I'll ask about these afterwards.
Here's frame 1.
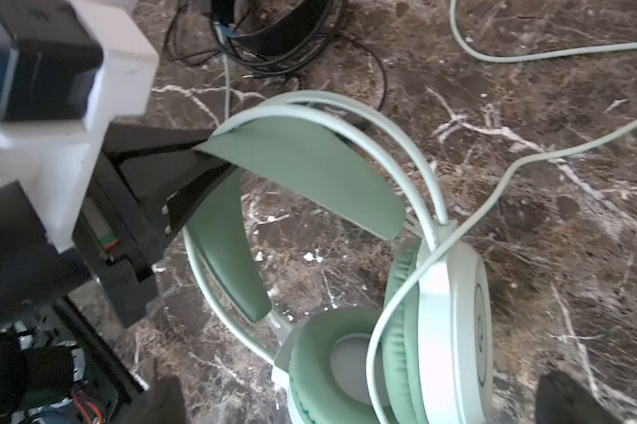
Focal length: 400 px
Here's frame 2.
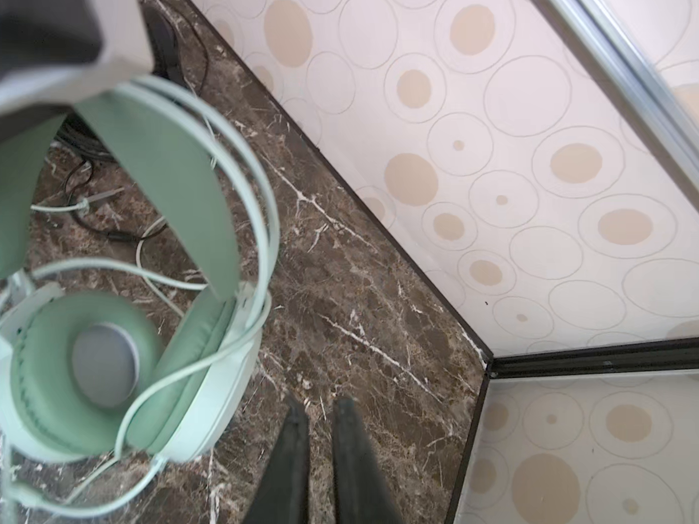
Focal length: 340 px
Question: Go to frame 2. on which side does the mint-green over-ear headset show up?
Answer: Left.

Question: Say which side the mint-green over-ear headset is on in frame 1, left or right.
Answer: Right.

